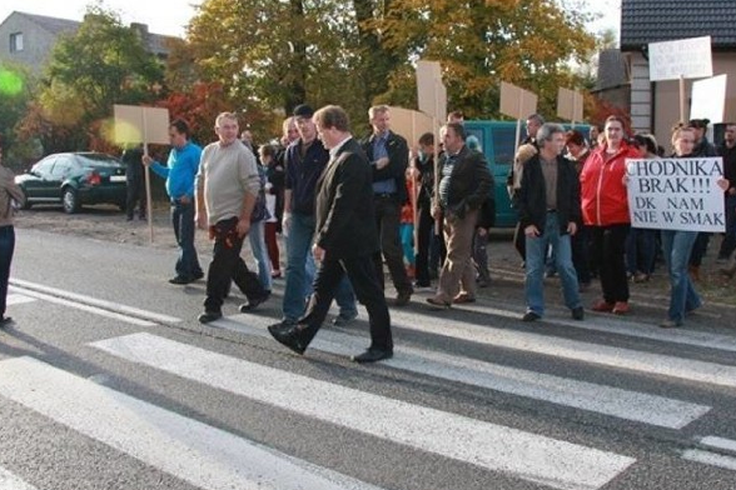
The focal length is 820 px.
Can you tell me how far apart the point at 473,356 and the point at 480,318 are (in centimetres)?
156

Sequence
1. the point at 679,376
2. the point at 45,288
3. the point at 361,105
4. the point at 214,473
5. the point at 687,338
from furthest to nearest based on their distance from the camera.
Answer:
the point at 361,105 > the point at 45,288 > the point at 687,338 > the point at 679,376 > the point at 214,473

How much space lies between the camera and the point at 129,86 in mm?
27226

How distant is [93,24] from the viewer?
89.1ft

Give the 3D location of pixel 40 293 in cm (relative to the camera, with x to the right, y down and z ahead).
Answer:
(-375, 55, 943)

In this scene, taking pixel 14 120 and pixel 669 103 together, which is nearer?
pixel 669 103

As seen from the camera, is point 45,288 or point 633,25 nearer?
point 45,288

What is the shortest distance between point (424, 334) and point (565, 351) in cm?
127

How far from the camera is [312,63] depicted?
21.3 meters

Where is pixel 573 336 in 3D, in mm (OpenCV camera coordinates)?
(1797, 803, 7075)

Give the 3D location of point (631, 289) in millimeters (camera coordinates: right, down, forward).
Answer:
(3084, 520, 9471)

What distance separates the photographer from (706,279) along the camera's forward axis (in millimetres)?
9992

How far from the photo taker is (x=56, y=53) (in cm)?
2729

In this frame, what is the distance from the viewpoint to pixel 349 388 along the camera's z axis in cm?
562

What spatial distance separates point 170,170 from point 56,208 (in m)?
14.5

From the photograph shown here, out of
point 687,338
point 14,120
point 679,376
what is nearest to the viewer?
point 679,376

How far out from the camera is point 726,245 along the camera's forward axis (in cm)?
1110

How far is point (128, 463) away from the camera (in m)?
4.38

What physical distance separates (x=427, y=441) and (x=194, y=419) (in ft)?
4.85

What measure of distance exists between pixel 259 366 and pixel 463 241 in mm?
2913

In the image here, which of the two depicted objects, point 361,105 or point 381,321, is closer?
point 381,321

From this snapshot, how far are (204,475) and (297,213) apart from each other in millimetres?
3680

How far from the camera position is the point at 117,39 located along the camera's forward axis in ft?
89.4
